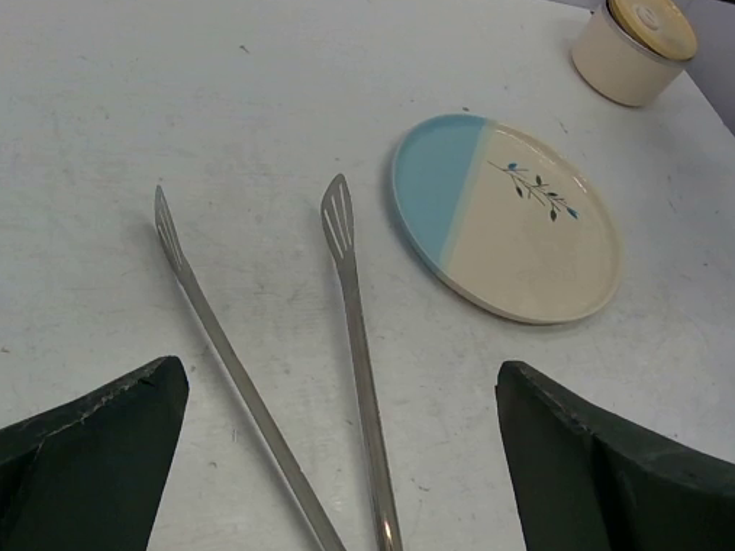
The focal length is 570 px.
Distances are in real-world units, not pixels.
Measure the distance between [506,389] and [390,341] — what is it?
0.767 feet

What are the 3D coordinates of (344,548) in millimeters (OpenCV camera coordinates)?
(-12, 143, 289)

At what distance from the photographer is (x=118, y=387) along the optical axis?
116 millimetres

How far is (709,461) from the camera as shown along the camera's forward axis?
0.081 metres

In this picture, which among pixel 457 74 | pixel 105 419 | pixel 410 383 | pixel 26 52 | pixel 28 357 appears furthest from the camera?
pixel 457 74

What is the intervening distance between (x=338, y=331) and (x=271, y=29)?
29.8cm

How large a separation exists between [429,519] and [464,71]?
43.3cm

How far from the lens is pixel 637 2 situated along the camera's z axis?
2.023 ft

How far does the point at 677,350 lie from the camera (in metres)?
0.458

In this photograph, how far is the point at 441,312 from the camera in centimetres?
39.8

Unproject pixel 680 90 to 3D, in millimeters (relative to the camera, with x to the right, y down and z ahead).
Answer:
(388, -228, 719)

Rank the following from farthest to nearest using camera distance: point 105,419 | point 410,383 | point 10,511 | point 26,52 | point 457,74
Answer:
point 457,74
point 26,52
point 410,383
point 105,419
point 10,511

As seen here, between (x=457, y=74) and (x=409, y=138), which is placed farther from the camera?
(x=457, y=74)

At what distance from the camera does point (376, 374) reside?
354mm

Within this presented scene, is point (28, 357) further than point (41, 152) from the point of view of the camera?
No

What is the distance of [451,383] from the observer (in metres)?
0.369

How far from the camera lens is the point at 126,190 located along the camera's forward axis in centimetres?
36.8

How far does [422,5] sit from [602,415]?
0.605 meters

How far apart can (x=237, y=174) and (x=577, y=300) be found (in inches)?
10.73

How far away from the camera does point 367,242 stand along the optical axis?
0.411 metres

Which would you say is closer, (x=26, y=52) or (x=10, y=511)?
(x=10, y=511)

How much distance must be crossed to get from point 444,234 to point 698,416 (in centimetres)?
23.7

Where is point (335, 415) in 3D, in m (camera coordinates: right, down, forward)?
(-0.019, 0.082, 0.330)
